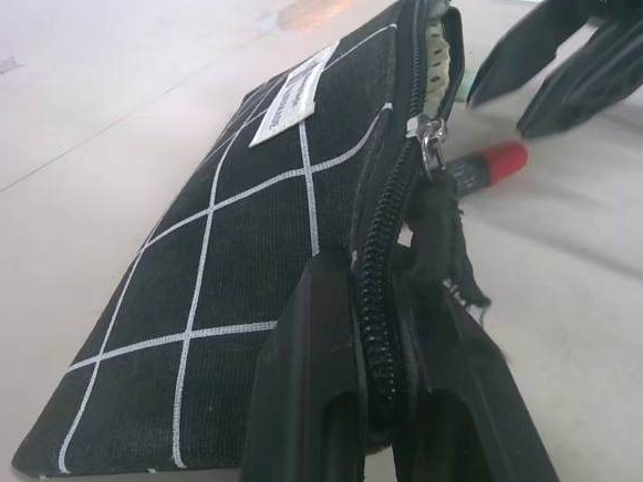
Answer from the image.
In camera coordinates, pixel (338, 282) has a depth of 7.0 centimetres.
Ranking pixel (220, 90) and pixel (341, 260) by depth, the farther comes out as pixel (220, 90).
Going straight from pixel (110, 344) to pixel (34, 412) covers 4.4 centimetres.
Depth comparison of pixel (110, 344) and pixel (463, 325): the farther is pixel (110, 344).
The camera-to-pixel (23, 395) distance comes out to 16.1 centimetres.
